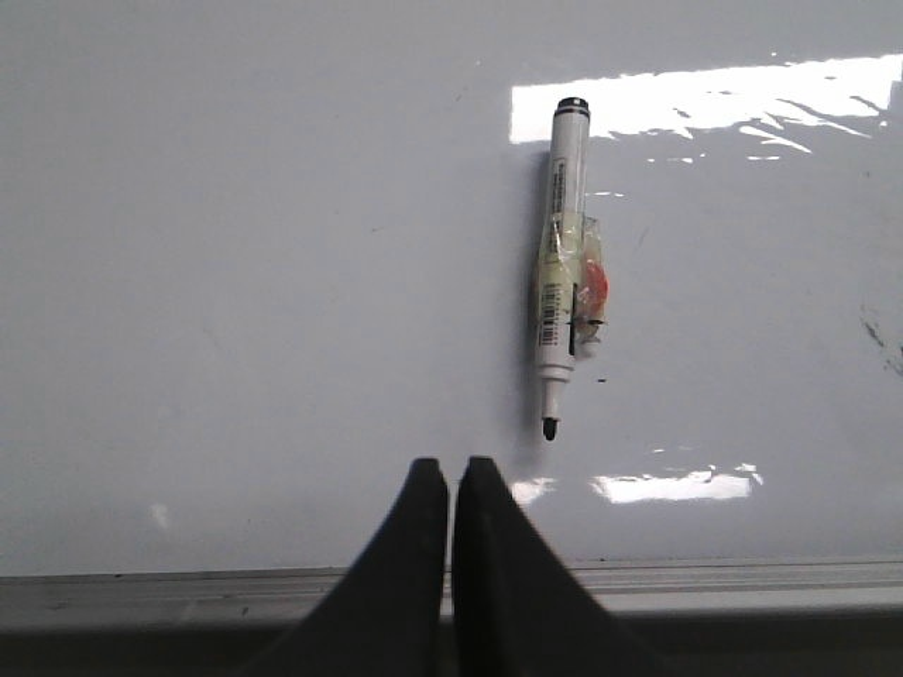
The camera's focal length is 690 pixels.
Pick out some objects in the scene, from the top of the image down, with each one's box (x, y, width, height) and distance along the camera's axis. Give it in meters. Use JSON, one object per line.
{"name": "white marker", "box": [538, 97, 52, 343], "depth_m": 0.261}
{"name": "clear plastic wrapper", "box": [536, 212, 72, 145], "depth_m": 0.264}

